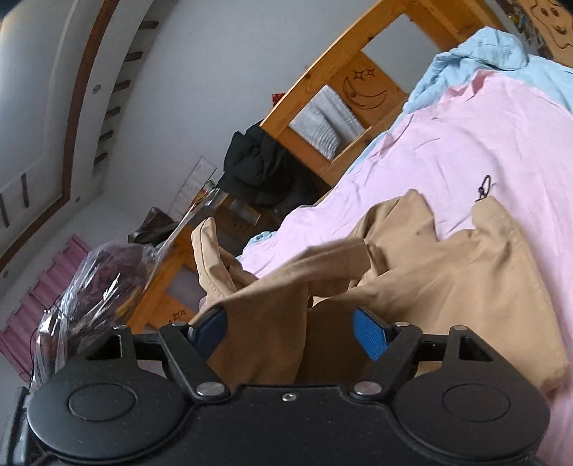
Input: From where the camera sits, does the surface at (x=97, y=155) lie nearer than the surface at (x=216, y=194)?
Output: no
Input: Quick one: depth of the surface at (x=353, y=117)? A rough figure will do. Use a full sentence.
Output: The picture puts the surface at (x=353, y=117) at a depth of 89 centimeters.
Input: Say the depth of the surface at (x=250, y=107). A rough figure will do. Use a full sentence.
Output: From the viewpoint of this photo, the surface at (x=250, y=107) is 203 centimeters away.
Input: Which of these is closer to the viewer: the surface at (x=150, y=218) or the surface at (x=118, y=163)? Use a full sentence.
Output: Of the surface at (x=150, y=218) and the surface at (x=118, y=163), the lower depth value goes to the surface at (x=150, y=218).
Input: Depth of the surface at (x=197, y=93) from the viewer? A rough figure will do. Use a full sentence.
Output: The surface at (x=197, y=93) appears at a camera distance of 200 centimeters.
